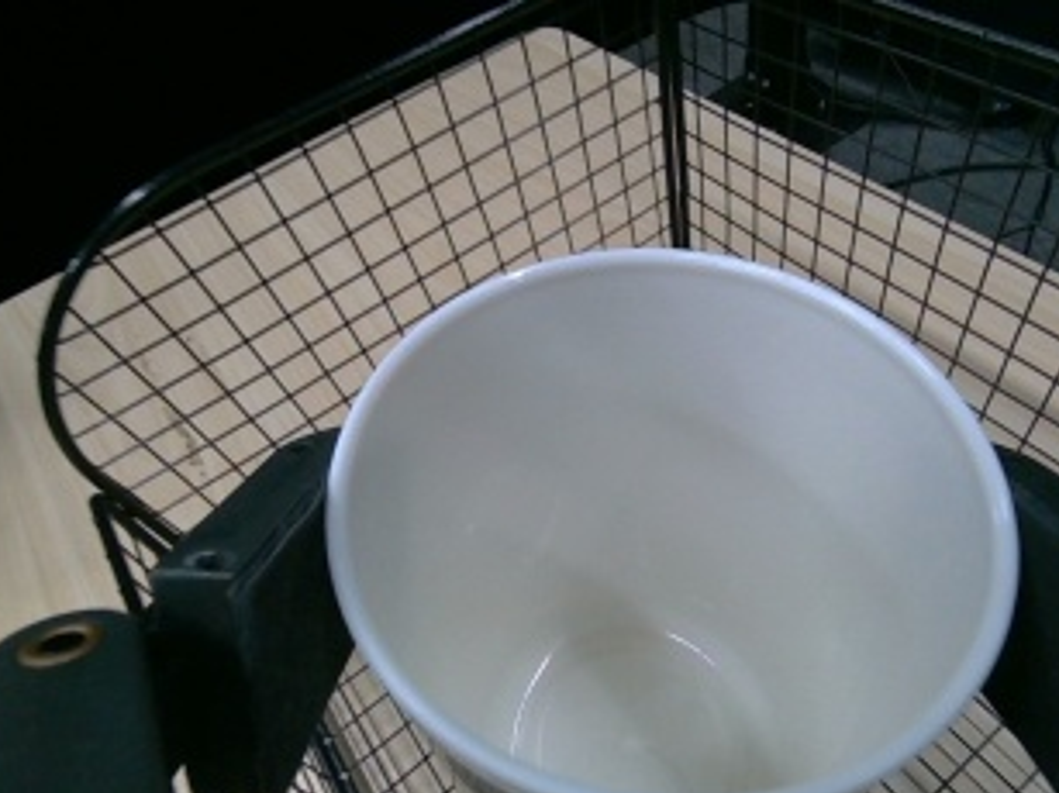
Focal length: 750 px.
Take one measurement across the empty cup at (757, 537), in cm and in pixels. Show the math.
Real size ~ 6.4 cm
Endpoints: (329, 537), (1015, 537)
Size in the image = 1015 - 329 = 686 px
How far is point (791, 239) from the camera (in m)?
0.355
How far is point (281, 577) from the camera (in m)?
0.067
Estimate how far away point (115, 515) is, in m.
0.201
